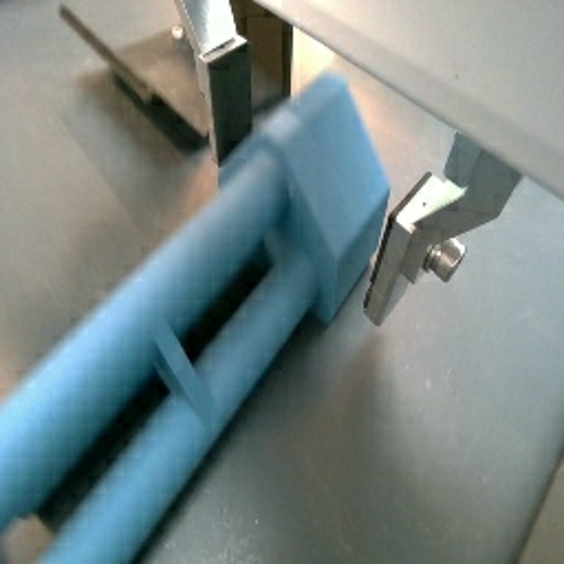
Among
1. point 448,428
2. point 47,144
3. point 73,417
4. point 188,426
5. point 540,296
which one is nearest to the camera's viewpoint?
point 73,417

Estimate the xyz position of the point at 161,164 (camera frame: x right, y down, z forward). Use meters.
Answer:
(-0.068, -0.054, 0.207)

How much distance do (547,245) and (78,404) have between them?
0.215m

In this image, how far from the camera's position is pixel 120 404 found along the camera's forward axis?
0.311 ft

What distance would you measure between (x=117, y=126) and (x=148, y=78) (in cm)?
4.0

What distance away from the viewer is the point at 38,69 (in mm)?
265

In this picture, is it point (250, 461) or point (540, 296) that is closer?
point (250, 461)

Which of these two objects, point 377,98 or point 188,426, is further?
point 377,98

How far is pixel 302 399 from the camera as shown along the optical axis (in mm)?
133

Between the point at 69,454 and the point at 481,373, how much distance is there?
0.480ft

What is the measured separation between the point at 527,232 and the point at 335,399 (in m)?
0.133

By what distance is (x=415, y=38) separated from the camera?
0.209 feet

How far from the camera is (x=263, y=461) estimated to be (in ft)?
0.398

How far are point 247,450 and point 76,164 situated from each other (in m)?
0.169

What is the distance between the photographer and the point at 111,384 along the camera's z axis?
89 millimetres

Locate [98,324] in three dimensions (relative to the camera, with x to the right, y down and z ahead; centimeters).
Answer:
(-4.6, 0.8, 9.0)

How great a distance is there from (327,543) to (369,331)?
6.6 centimetres

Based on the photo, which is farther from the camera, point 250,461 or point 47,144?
point 47,144

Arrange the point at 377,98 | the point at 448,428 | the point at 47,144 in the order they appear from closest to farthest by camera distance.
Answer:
1. the point at 448,428
2. the point at 47,144
3. the point at 377,98

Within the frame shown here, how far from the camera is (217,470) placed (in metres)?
0.119

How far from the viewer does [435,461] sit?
0.400 feet

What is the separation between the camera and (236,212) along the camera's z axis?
0.111 m

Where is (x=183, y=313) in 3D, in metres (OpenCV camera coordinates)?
(-0.027, 0.007, 0.101)
